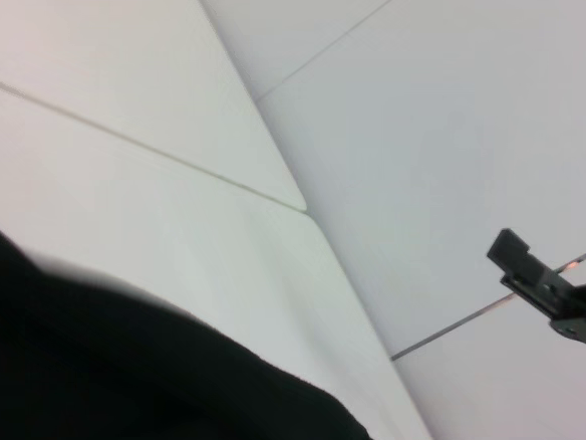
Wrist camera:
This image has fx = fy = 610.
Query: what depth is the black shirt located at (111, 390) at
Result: ~26.7 centimetres
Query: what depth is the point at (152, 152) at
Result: ~45.3 centimetres
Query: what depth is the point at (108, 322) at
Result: ~28.0 centimetres
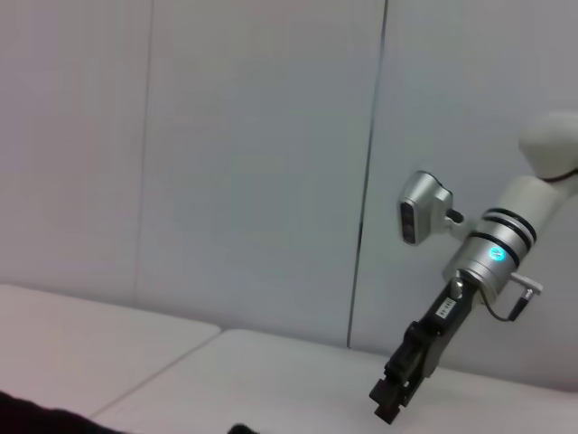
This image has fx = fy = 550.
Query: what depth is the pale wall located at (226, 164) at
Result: ~86.7 centimetres
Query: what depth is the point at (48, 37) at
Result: ~93.1 centimetres
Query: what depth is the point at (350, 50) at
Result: ~79.6 centimetres
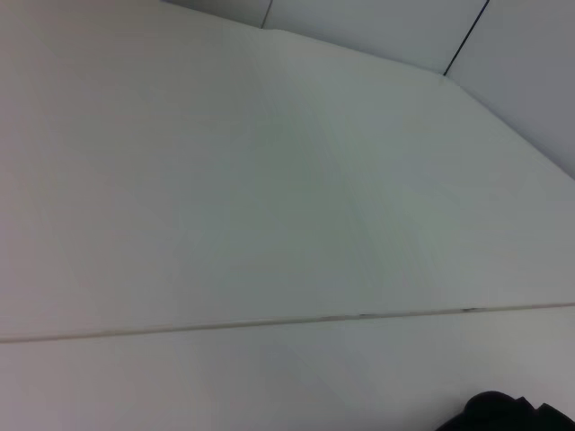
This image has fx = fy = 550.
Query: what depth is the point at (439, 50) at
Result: ~99.5 centimetres
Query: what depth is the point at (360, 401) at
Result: ~32.1 centimetres
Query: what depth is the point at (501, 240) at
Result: ~56.6 centimetres
